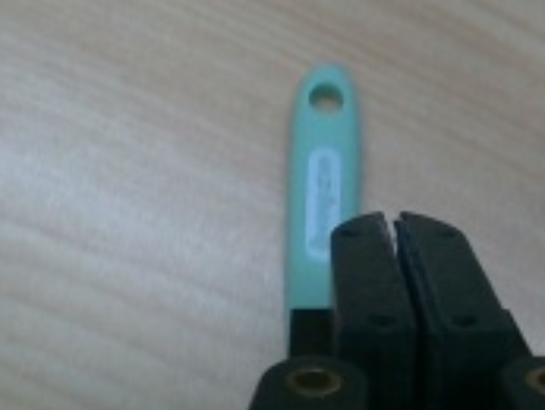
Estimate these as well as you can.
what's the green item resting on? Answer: A light wood-grain surface.
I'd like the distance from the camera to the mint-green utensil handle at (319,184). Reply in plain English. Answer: Its depth is about 14.6 cm.
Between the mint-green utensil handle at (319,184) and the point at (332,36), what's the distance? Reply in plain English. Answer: My estimate is 3.9 cm.
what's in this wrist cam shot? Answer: A mint-green handle with a hole in its end and a pale label lies on a light wood-grain surface, partly behind a black gripper.
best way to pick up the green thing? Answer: Grip it across its narrow sides.
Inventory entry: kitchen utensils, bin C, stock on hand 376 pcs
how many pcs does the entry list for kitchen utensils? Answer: The entry lists 376 pcs.
